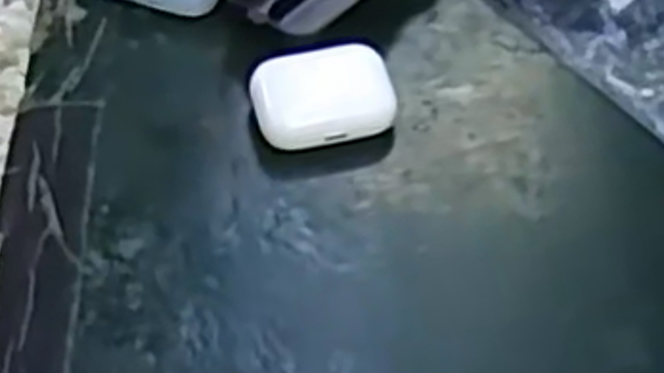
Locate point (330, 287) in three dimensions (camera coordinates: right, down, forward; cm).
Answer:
(-0.1, 3.9, 46.6)

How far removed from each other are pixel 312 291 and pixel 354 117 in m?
0.078

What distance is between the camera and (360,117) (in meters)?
0.497

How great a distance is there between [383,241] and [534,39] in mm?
127

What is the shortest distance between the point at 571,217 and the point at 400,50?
0.362 ft

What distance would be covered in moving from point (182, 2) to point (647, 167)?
0.216m

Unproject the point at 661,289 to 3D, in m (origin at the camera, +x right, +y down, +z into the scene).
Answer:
(0.123, 0.038, 0.464)

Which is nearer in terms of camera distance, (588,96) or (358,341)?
(358,341)

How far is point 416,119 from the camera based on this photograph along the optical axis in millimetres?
513

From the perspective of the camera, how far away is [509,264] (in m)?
0.470

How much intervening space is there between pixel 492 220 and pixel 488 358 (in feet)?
0.205

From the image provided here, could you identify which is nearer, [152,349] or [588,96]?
[152,349]

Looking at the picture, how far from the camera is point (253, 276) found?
1.533 feet

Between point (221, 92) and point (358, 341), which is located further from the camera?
point (221, 92)

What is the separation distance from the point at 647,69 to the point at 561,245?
0.102 m

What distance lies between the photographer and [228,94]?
0.517 m

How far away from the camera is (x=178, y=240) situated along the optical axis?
18.62 inches

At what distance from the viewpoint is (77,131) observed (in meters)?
0.507

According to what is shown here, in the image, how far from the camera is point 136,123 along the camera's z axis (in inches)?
20.13

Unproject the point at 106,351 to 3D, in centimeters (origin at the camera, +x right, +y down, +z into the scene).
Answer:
(-8.4, 6.1, 44.5)

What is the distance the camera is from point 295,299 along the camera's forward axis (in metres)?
0.461
